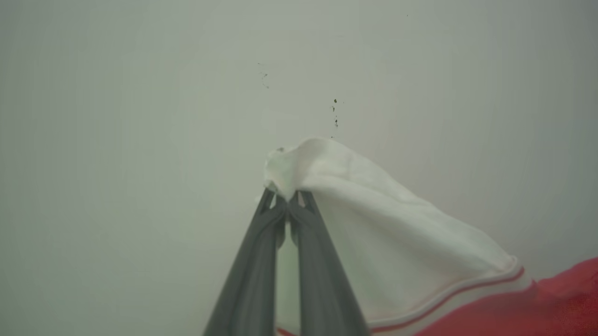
- Depth of pixel (169, 99) from the viewer? Tell me briefly.
- About 42.6 cm.
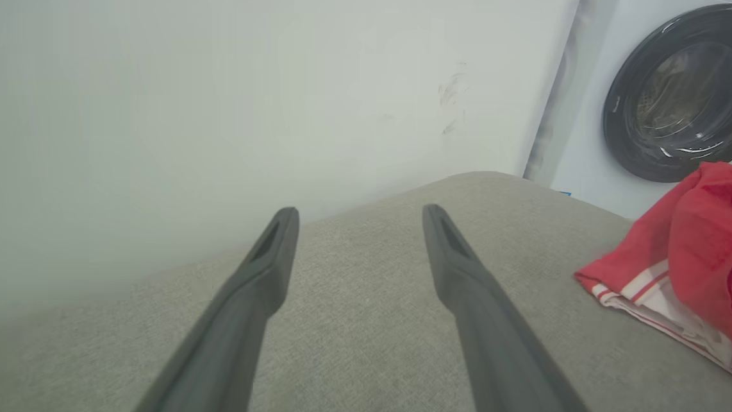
- Depth of pixel (313, 389) from the viewer? Tell me briefly.
- About 19.6 cm.
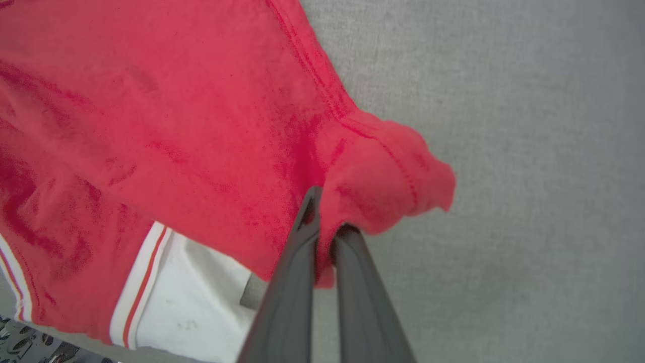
- Depth of pixel (475, 28) from the viewer? Tell me briefly.
- About 16.2 cm.
